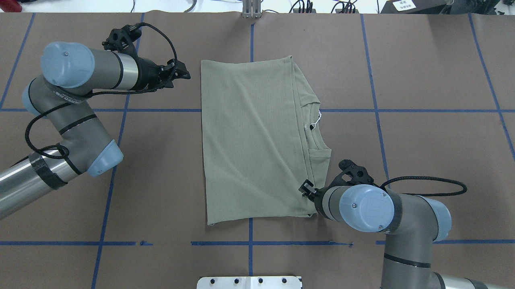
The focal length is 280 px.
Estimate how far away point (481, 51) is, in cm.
98.7
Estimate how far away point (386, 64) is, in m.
0.971
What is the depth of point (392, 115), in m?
0.897
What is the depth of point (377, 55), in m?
0.979
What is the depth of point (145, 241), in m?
0.757
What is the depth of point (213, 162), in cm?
82.1
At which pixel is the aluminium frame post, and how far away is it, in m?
(251, 9), 0.990 m
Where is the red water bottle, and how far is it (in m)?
(7, 6), 1.121 m
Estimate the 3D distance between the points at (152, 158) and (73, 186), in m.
0.230
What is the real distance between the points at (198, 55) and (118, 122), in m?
0.345
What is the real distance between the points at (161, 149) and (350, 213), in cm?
59.9
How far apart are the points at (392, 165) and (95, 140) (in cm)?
77.4
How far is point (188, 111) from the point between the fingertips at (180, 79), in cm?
14.5
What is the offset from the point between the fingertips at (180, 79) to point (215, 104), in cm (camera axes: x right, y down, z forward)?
7.9, 5.1, 12.2
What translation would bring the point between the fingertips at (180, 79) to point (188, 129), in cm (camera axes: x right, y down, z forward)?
-0.3, 13.1, 10.5
